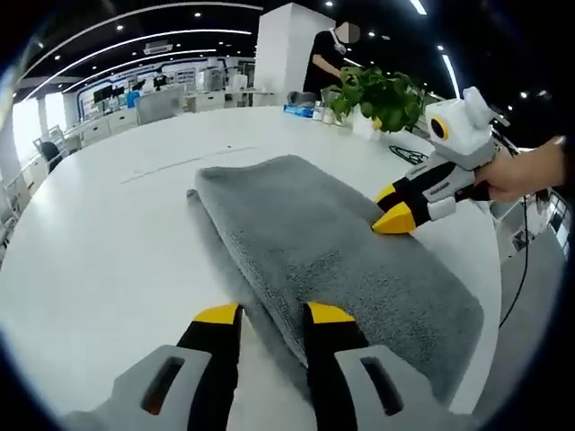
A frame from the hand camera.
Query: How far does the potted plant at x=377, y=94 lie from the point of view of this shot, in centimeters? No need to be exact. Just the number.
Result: 47
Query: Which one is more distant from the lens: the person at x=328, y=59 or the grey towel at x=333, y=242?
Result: person
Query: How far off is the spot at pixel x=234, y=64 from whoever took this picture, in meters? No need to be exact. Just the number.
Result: 4.35
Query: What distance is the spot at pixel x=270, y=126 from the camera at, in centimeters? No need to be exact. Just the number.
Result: 55
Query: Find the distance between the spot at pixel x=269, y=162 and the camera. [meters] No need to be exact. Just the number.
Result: 0.26
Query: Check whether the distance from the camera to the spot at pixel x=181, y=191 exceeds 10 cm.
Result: Yes.
